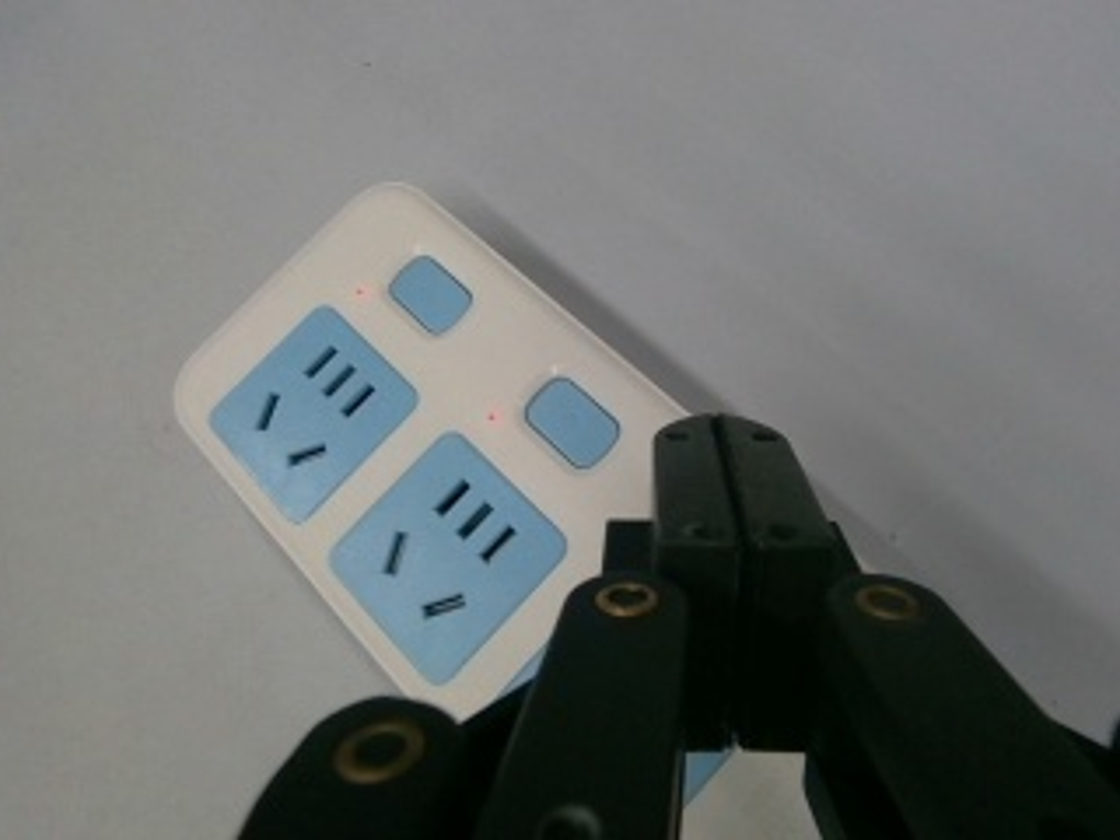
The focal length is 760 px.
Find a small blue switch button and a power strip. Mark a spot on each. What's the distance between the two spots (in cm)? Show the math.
Small blue switch button: pixel (572, 421), depth: about 14.1 cm
Power strip: pixel (393, 474), depth: about 14.4 cm
Offset across the image: about 3.5 cm
Depth offset = 14.4 - 14.1 = 0.3 cm
Total distance = sqrt(offset across the image^2 + depth offset^2) = sqrt(3.5^2 + 0.3^2) = 3.5 cm
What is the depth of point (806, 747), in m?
0.078
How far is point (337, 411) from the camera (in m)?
0.150
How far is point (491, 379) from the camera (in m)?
0.146
